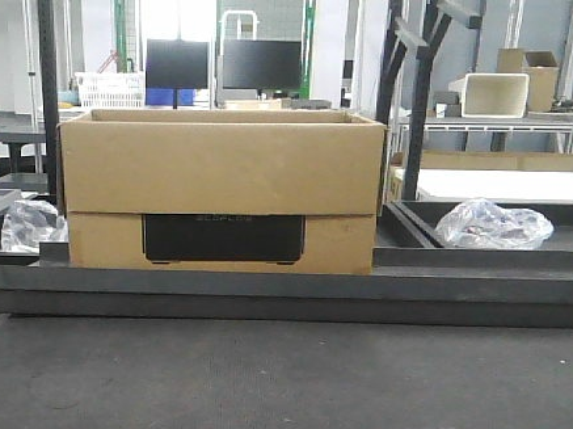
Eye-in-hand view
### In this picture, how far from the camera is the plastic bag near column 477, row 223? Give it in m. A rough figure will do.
1.7 m

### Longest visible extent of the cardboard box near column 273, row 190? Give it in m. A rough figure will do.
0.5 m

